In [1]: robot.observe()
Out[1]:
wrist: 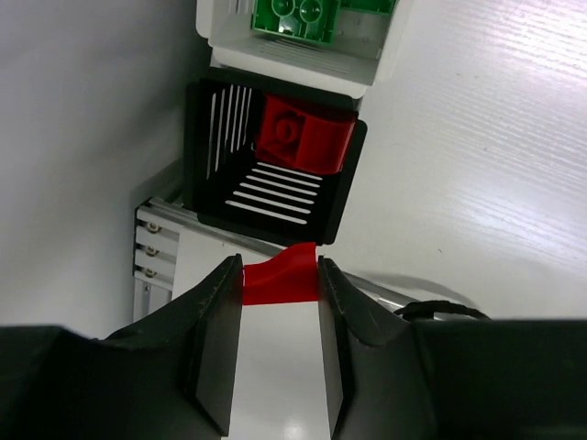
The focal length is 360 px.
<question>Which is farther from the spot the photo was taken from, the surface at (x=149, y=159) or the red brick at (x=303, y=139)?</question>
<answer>The farther one is the surface at (x=149, y=159).</answer>
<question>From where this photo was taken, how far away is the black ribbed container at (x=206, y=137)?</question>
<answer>Looks like 0.191m.</answer>
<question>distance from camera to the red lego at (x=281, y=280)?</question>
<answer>Around 0.146m.</answer>
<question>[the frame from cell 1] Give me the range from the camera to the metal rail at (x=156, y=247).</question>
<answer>It's about 0.357m away.</answer>
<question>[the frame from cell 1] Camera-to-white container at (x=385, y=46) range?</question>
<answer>About 0.141m from the camera.</answer>
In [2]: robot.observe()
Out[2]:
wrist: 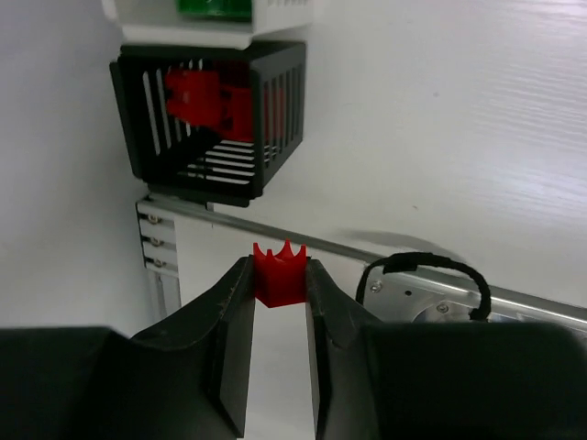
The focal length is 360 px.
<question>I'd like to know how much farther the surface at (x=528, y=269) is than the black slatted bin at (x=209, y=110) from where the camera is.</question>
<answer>Around 0.071m deeper.</answer>
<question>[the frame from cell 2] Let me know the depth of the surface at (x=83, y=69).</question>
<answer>Around 0.292m.</answer>
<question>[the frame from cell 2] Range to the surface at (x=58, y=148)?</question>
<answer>It's roughly 0.289m from the lens.</answer>
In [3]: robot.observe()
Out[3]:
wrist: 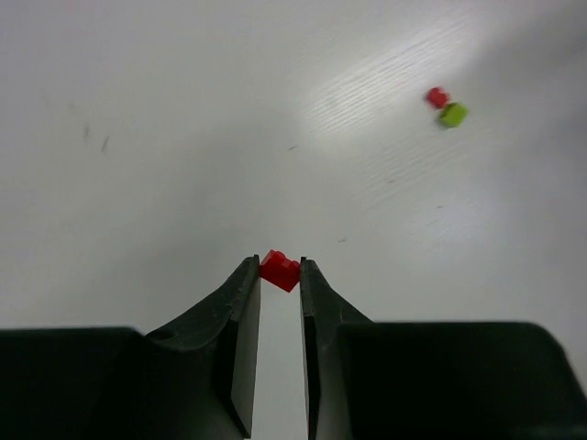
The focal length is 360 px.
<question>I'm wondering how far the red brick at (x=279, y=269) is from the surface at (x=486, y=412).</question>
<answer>0.116m</answer>
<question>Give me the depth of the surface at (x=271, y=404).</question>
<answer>Somewhere near 0.363m.</answer>
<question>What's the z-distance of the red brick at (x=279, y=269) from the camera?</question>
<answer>The depth is 0.144m.</answer>
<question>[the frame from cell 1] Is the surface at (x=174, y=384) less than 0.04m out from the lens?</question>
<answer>No</answer>
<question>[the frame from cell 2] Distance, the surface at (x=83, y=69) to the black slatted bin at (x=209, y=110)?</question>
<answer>It's about 0.153m.</answer>
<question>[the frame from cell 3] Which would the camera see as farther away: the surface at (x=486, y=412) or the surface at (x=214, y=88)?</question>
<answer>The surface at (x=214, y=88) lies farther out.</answer>
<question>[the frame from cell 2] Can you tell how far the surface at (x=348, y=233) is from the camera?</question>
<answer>I'd estimate 0.322m.</answer>
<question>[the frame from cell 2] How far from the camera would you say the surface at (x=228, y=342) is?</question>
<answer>Looks like 0.085m.</answer>
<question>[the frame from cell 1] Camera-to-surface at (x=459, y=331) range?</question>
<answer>Roughly 0.034m.</answer>
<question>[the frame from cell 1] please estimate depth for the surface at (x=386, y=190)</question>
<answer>About 0.281m.</answer>
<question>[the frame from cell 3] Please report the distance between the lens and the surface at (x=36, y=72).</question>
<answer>0.285m from the camera.</answer>
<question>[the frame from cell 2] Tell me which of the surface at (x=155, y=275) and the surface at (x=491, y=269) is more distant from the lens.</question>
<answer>I'd go with the surface at (x=155, y=275).</answer>
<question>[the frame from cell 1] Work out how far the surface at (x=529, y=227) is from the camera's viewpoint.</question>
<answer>Approximately 0.272m.</answer>
